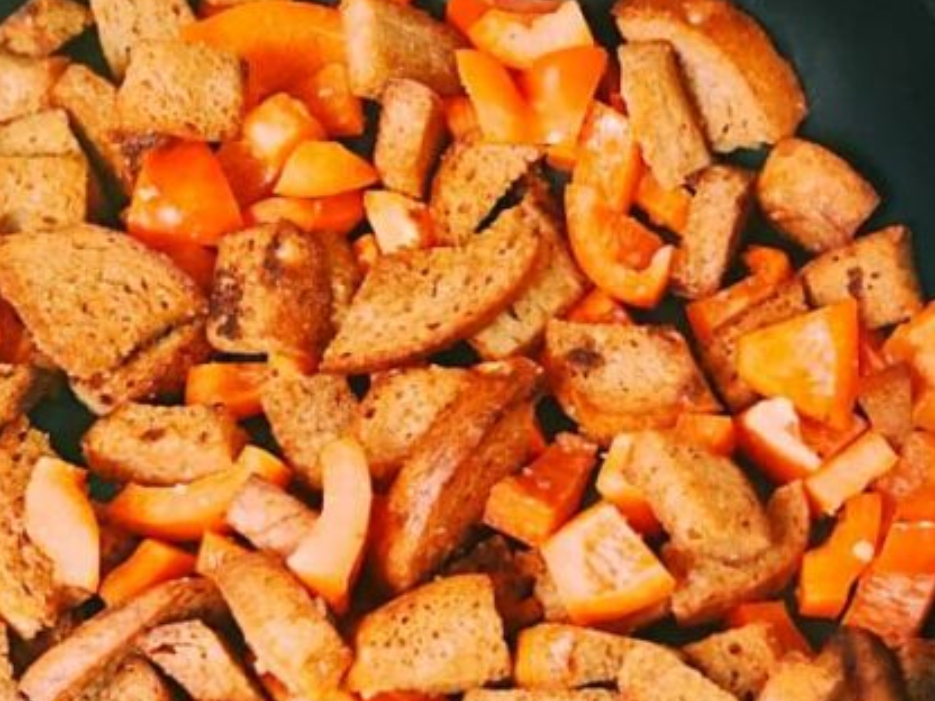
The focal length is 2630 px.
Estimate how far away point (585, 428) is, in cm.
54.0
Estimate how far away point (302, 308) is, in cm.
53.7
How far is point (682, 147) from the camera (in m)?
0.55
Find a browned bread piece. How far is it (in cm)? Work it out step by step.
Position in the image: (457, 468)
Opposite edges: (387, 585), (524, 360)
Span in pixels = sqrt((524 - 387)^2 + (585 - 360)^2) = 263 px
Physical span: about 5.1 cm
Depth = focal length * physical span / span in pixels = 2630 * 5.1 / 263 = 51.0 cm
